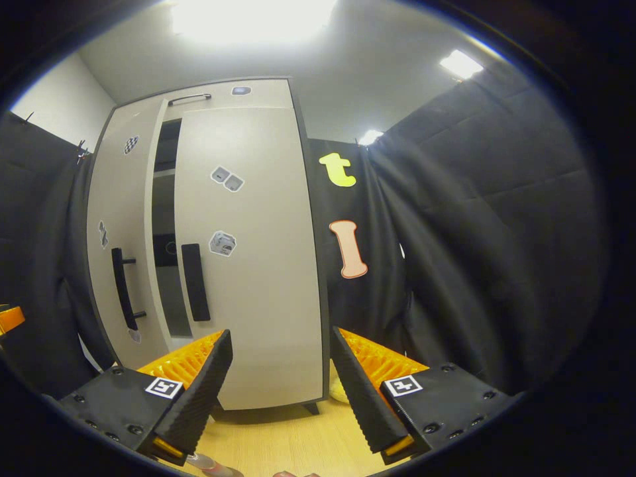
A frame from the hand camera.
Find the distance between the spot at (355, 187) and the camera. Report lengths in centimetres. ~116.9 centimetres
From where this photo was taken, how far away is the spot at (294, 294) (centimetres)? ~35.2 centimetres
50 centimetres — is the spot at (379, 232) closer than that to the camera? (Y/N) N
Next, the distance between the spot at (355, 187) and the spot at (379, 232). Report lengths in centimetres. ~31.8 centimetres
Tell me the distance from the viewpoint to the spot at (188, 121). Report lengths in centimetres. ~30.1 centimetres
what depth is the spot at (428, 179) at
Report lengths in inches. ~34.7 inches
